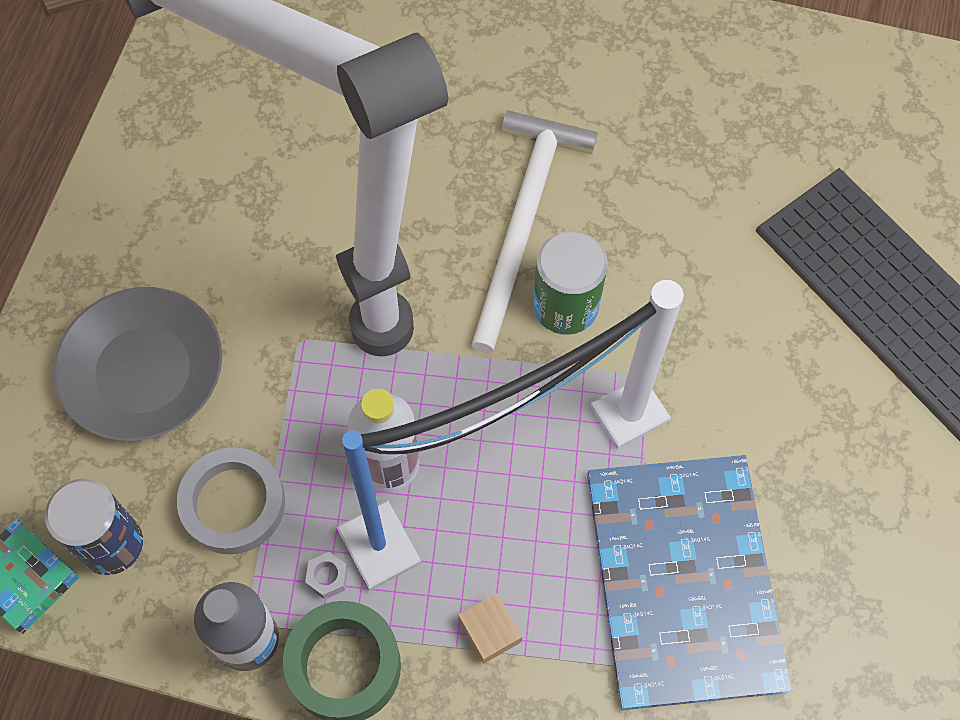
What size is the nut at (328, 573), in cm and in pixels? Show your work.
Physical size ≈ 4.4 cm
Edge pixels: (306, 584), (346, 566)
Size in pixels = √((346 − 306)² + (584 − 566)²) = 44 px
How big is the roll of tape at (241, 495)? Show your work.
Physical size ≈ 10.6 cm
Edge pixels: (183, 525), (278, 477)
Size in pixels = √((278 − 183)² + (525 − 477)²) = 106 px
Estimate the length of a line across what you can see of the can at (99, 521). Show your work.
Physical size ≈ 6.4 cm
Edge pixels: (70, 551), (119, 502)
Size in pixels = √((119 − 70)² + (551 − 502)²) = 69 px
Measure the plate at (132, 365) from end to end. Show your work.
Physical size ≈ 17.9 cm
Edge pixels: (61, 401), (214, 325)
Size in pixels = √((214 − 61)² + (401 − 325)²) = 171 px
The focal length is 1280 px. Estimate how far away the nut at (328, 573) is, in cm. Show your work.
Depth = focal length × physical size ÷ size in pixels = 1280 × 4.4 ÷ 44 = 128.0 cm
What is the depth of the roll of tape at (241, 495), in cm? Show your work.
Depth = focal length × physical size ÷ size in pixels = 1280 × 10.6 ÷ 106 = 128.0 cm
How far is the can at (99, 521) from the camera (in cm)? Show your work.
Depth = focal length × physical size ÷ size in pixels = 1280 × 6.4 ÷ 69 = 118.7 cm
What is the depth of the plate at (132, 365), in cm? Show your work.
Depth = focal length × physical size ÷ size in pixels = 1280 × 17.9 ÷ 171 = 134.0 cm
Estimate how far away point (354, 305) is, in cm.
139.5
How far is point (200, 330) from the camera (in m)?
1.404
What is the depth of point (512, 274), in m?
1.427
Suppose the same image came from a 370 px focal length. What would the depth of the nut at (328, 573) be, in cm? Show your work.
Depth = focal length × physical size ÷ size in pixels = 370 × 4.4 ÷ 44 = 37.0 cm
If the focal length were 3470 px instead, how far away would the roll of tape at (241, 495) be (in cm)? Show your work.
Depth = focal length × physical size ÷ size in pixels = 3470 × 10.6 ÷ 106 = 347.0 cm
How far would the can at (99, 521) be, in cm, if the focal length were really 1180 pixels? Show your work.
Depth = focal length × physical size ÷ size in pixels = 1180 × 6.4 ÷ 69 = 109.4 cm
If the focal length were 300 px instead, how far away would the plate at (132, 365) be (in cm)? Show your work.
Depth = focal length × physical size ÷ size in pixels = 300 × 17.9 ÷ 171 = 31.4 cm
